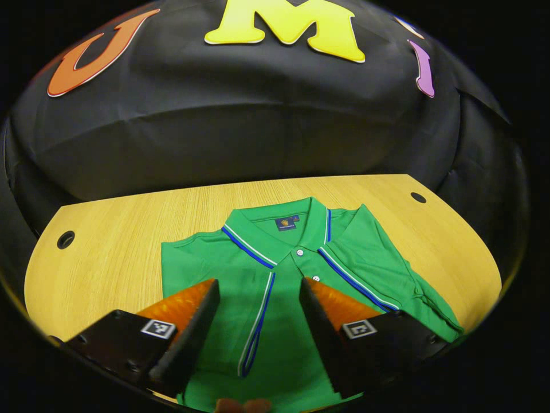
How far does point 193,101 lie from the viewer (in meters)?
0.251

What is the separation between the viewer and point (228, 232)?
0.810 ft

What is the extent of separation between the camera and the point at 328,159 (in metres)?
0.414

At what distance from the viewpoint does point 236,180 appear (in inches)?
15.19

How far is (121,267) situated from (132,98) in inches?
13.06

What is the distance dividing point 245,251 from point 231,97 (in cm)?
29.3

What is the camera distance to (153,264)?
0.615ft

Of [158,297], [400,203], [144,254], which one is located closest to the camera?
[158,297]

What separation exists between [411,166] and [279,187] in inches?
19.94

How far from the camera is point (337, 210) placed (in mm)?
312

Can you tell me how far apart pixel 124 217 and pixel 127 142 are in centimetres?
16.6

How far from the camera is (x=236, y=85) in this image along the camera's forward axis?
254 mm

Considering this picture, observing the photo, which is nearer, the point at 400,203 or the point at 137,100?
the point at 137,100

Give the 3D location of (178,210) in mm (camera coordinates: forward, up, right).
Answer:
(286, -7, -167)

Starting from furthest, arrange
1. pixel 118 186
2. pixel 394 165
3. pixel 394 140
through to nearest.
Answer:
pixel 394 165, pixel 394 140, pixel 118 186

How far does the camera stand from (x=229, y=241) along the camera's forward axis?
0.786ft

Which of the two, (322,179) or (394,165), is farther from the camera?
(394,165)

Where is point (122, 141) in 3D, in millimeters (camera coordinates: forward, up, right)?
(243, 148, -293)

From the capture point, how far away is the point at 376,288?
16.2 centimetres

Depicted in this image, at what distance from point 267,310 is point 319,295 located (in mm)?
69

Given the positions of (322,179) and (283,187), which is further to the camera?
(322,179)

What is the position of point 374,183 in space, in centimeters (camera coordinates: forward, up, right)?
(43.1, 7.0, 26.6)

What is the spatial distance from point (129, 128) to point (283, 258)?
376 millimetres
